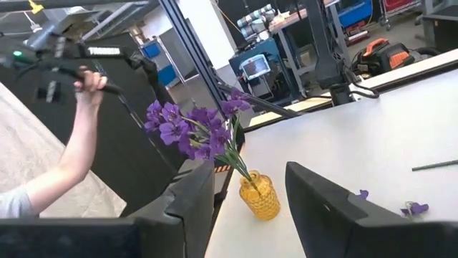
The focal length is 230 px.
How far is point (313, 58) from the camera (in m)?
2.901
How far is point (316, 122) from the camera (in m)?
0.719
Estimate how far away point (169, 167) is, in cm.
297.6
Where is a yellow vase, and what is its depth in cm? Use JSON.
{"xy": [262, 203], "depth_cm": 48.9}
